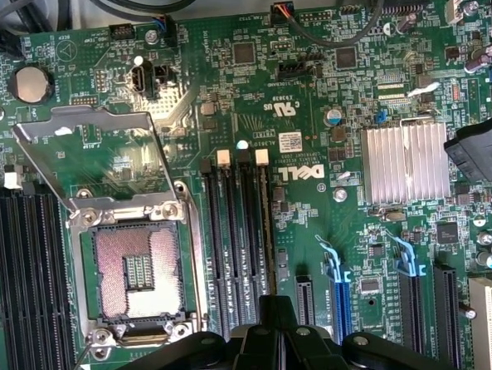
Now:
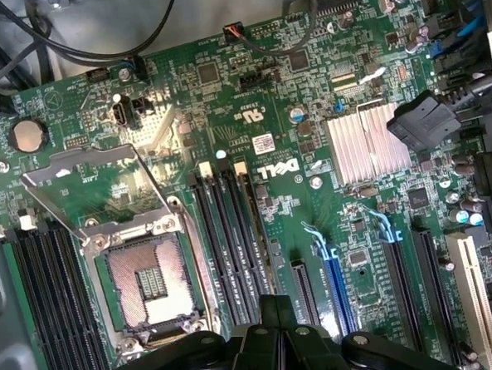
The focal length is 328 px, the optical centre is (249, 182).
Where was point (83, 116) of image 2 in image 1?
[96, 75]
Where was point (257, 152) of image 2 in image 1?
[282, 150]
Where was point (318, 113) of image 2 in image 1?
[356, 120]
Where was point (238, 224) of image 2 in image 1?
[247, 225]
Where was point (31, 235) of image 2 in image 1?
[14, 196]
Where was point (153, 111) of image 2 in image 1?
[176, 84]
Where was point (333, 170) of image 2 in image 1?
[362, 185]
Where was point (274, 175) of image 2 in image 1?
[295, 178]
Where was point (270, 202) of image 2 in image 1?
[285, 207]
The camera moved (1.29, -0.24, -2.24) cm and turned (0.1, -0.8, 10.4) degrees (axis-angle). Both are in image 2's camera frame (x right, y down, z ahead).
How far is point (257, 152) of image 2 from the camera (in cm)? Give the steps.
Match in image 1: (282, 150)
Lens distortion: small
With the camera's turn undone = (282, 150) rotated by (-0.1, 0.8, -10.4) degrees = (280, 145)
Parallax in x = 280 − 257 = 23 px
Pixels from centre = 280 − 249 = 31 px
Depth = (focal length × move right − pixels from centre × move ahead) ÷ parallax = (328 × 1.29 − 31 × (-2.24)) ÷ 23 = (423.12 − (-69.44)) ÷ 23 = 492.56 ÷ 23 = 21.4 cm
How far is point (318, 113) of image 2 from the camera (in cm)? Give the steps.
Match in image 1: (356, 120)
Lens distortion: small
With the camera's turn undone = (356, 120) rotated by (-0.1, 0.8, -10.4) degrees = (348, 102)
Parallax in x = 348 − 318 = 30 px
Pixels from centre = 348 − 249 = 99 px
Depth = (focal length × move right − pixels from centre × move ahead) ÷ parallax = (328 × 1.29 − 99 × (-2.24)) ÷ 30 = (423.12 − (-221.76)) ÷ 30 = 644.88 ÷ 30 = 21.5 cm
